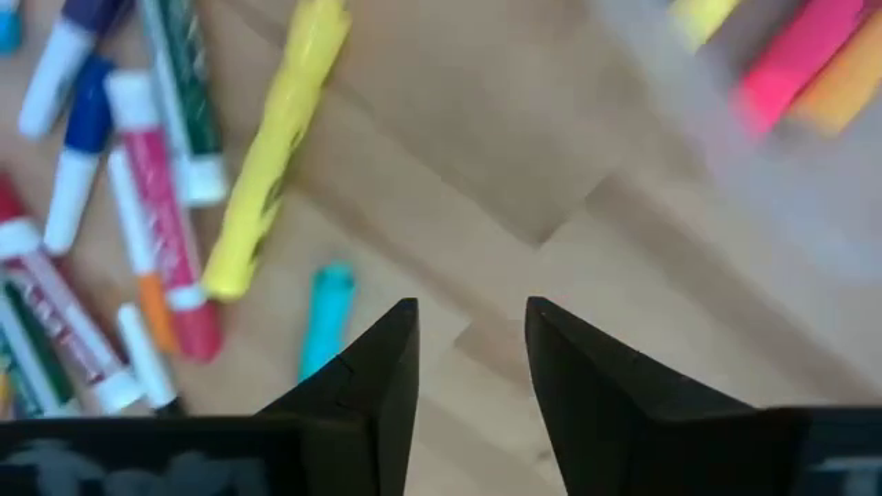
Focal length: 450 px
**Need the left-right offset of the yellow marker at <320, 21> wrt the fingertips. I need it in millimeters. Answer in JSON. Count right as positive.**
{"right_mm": -50}

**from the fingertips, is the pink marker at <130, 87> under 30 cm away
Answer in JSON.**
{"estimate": true}

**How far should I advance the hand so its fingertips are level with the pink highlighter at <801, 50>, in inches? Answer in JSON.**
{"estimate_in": 2.4}

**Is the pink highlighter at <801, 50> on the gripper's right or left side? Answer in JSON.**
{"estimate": "right"}

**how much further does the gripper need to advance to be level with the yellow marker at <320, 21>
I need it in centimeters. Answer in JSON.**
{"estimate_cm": 7.1}

